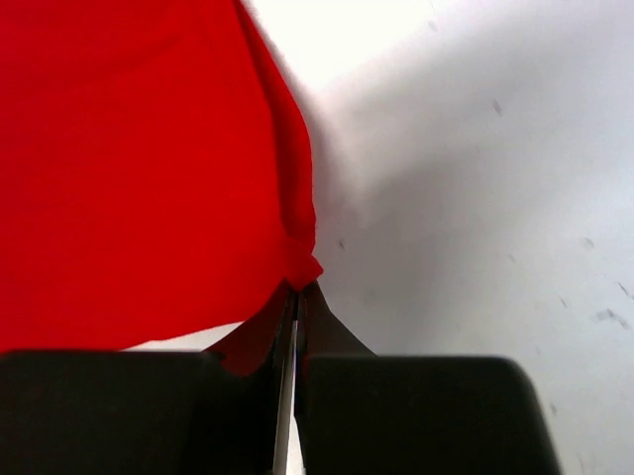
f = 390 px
Operator: Which has the larger distance to the camera, the point at <39, 353> or the point at <102, 99>?
Robot: point at <102, 99>
Operator: Which has the larger distance to the camera, the point at <512, 307> or the point at <358, 117>?
Robot: point at <512, 307>
Operator: Which has the larger distance to the camera, the point at <525, 20> or the point at <577, 425>?
Robot: point at <577, 425>
Operator: Find the distance between the point at <262, 76> and the point at <358, 117>. Give it in cm. Number only.
Robot: 3.6
Operator: Checking: how far is the point at <512, 307> from the point at <102, 99> (cm)? Number only.
Robot: 18.3
